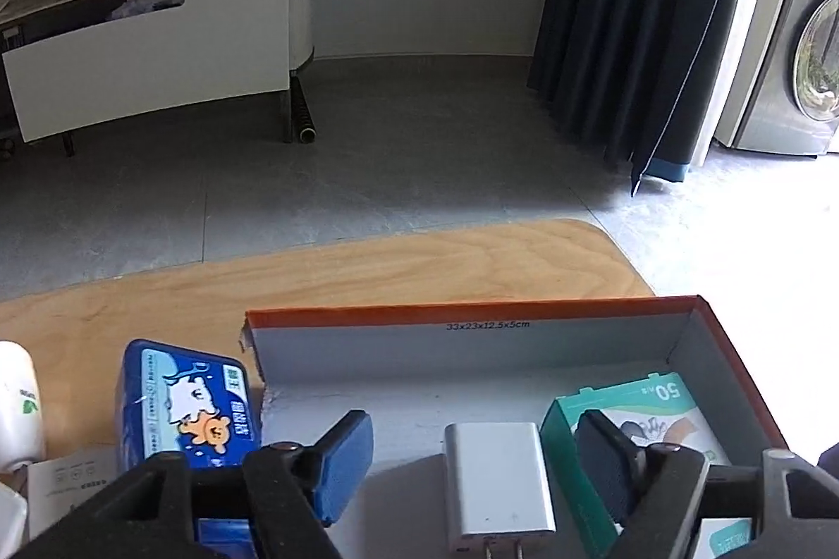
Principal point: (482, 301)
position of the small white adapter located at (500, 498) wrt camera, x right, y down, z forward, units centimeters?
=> (0.9, 7.0, 17.9)
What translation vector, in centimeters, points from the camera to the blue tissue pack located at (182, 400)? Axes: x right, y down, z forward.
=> (-10.8, 3.6, 17.1)
